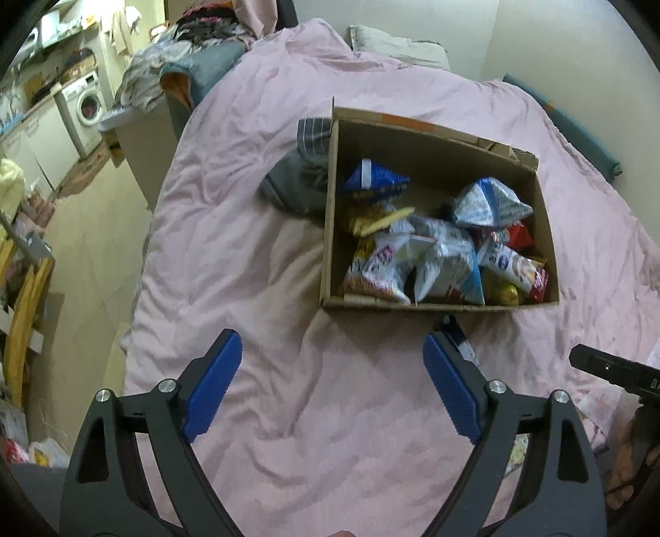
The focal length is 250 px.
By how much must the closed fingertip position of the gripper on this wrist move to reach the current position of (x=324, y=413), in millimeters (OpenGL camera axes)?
(-6, -104, -79)

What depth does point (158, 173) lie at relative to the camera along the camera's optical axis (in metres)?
0.690

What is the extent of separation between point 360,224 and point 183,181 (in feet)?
0.922

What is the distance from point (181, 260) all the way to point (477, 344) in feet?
1.269

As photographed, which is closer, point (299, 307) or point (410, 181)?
point (299, 307)

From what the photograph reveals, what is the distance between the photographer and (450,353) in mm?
88

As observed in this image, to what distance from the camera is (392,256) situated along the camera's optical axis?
0.766 feet

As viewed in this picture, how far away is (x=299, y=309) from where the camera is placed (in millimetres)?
266

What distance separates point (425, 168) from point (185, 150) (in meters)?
0.371

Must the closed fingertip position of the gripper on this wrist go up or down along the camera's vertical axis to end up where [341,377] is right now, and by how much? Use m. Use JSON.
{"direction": "down", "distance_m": 0.076}

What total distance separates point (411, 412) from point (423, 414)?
1.3 cm

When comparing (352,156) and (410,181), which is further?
(410,181)

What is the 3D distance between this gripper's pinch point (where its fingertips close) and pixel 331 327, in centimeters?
13.4

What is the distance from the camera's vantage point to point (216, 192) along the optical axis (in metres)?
0.362

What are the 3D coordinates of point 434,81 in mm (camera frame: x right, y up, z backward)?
(404, 714, -740)

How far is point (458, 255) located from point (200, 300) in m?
0.279

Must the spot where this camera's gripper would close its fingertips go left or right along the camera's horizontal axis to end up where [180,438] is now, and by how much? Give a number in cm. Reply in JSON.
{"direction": "left", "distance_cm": 4.0}

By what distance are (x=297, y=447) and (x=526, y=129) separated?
1131 mm

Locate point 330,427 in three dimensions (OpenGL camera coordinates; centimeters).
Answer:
(-0.1, -15.1, -20.1)

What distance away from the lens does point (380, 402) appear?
8.66 inches

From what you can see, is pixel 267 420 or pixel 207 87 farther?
pixel 207 87

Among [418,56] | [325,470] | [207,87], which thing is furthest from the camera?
[418,56]

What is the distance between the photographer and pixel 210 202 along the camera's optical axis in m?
0.351

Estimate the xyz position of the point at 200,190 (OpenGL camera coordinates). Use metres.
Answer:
(-0.205, 0.117, -0.350)

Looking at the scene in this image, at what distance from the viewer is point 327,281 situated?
7.56 inches

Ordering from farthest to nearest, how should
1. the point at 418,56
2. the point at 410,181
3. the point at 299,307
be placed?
the point at 418,56, the point at 410,181, the point at 299,307

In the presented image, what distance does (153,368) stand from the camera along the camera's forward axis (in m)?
0.201
